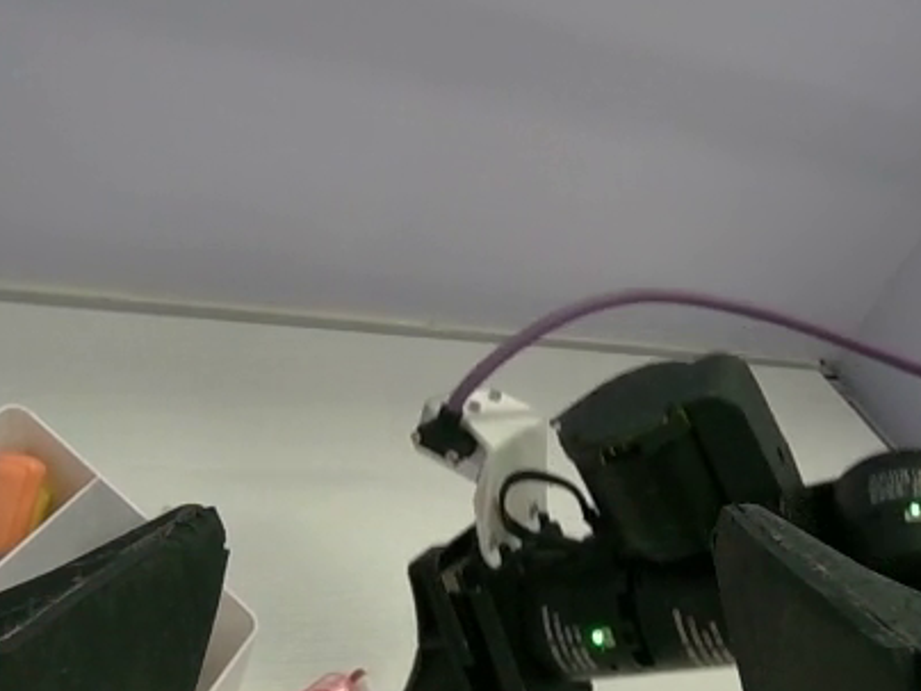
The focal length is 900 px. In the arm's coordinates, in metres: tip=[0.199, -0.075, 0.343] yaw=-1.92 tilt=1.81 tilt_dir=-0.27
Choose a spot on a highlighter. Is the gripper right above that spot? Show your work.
Highlighter: at (10, 511)
Spot straight below the gripper: below the picture
Error right in the picture: about -0.146 m
Error up in the picture: about 0.180 m
Picture right, in the arm's axes = (cos(yaw), sin(yaw)) = (cos(-1.92), sin(-1.92)) = (-0.342, -0.940)
Picture up, in the arm's axes = (-sin(yaw), cos(yaw)) = (0.940, -0.342)
Move = error right * picture right + error up * picture up = -0.146 * (-0.342, -0.940) + 0.180 * (0.940, -0.342) = (0.219, 0.076) m
New position = tip + move = (0.199, -0.075) + (0.219, 0.076) = (0.418, 0.001) m
Length of the move = sqrt(0.219^2 + 0.076^2) = 0.232 m
Lined up (within 0.02 m)? 0.232 >= 0.02, so no
